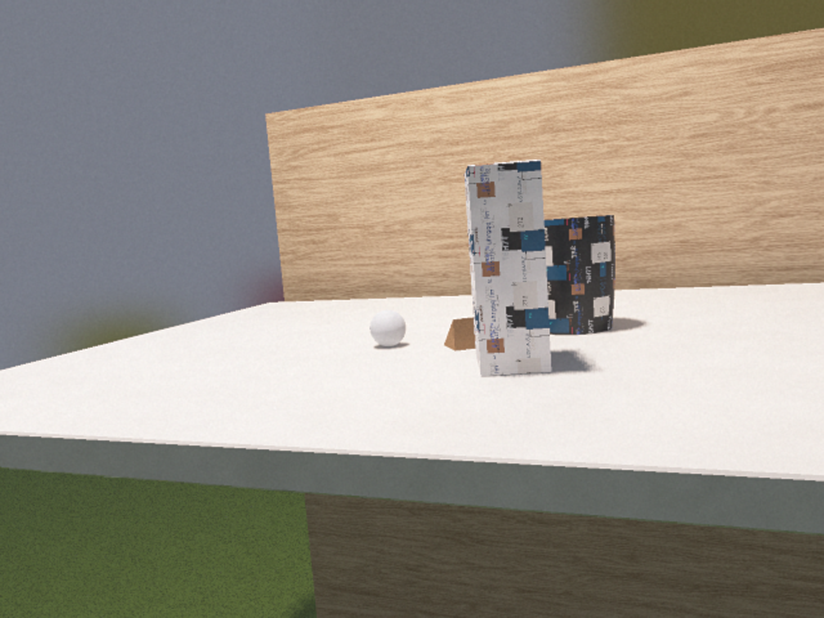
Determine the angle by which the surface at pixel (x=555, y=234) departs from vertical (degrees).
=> About 0°
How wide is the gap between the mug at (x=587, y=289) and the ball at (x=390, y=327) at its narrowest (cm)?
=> About 14.4 cm
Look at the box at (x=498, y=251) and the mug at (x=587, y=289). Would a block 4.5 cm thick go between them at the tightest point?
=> Yes
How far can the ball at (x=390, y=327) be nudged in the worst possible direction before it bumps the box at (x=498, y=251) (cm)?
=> About 10.6 cm
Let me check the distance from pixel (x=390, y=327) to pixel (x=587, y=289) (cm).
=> About 21.3 cm
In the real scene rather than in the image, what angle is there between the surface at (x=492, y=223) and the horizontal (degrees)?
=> About 90°
